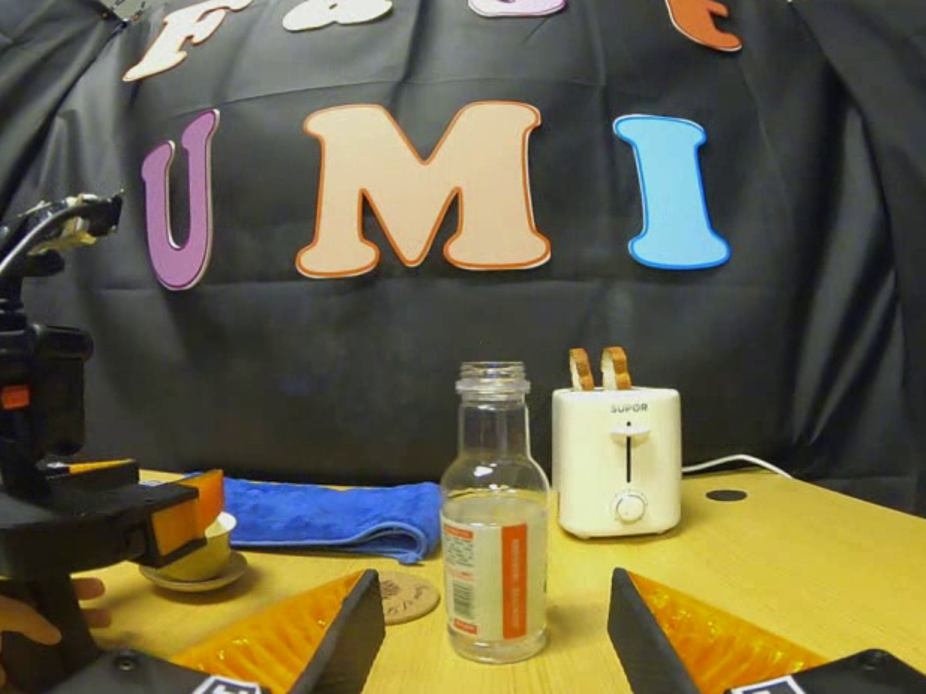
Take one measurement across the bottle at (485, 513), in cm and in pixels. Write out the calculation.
Physical size ~ 6.3 cm
Edges: (442, 513), (549, 513)
Size in the image = 549 - 442 = 107 px
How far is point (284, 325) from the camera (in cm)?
71.2
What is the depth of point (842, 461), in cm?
71.0
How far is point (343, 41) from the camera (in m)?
0.674
